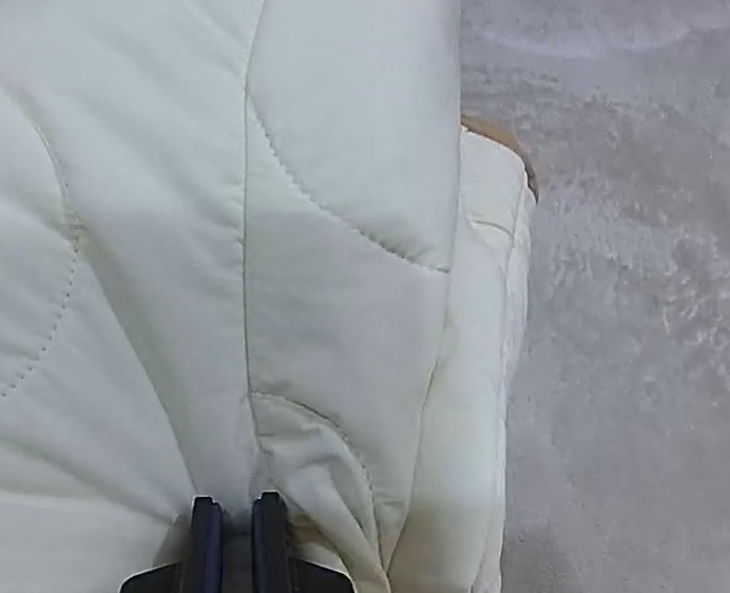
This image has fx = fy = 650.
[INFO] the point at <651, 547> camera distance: 155 millimeters
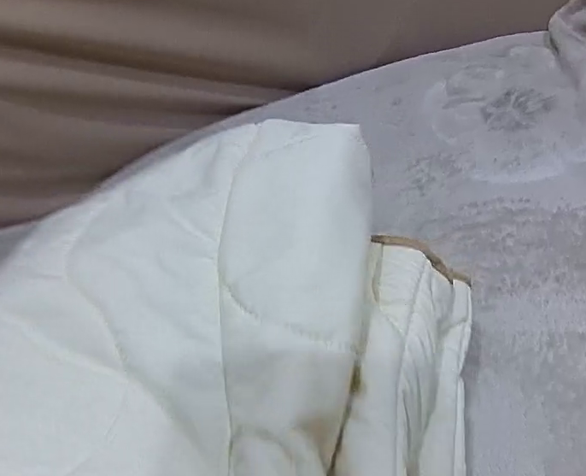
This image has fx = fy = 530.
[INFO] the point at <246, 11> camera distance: 470 millimeters
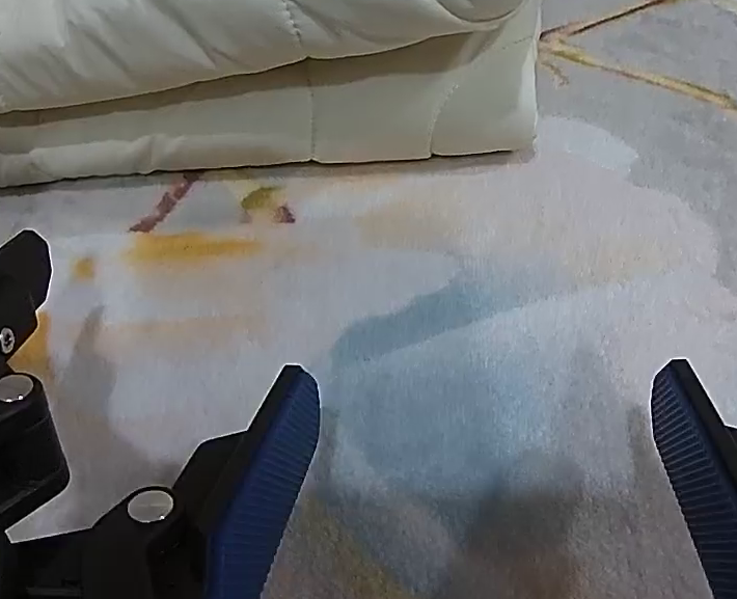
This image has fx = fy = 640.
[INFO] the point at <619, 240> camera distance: 175 millimeters
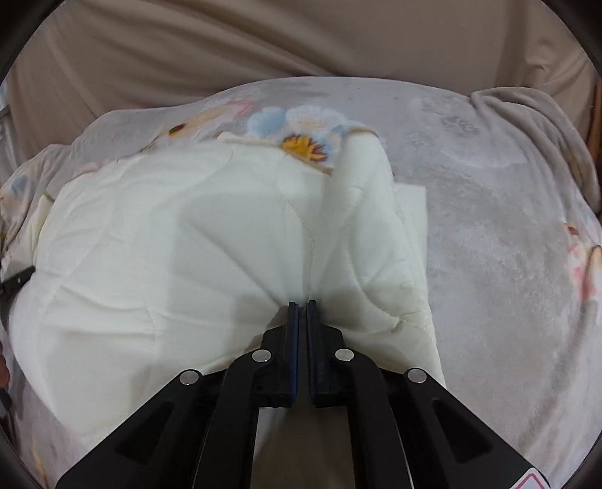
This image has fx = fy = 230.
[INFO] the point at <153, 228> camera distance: 163 millimeters
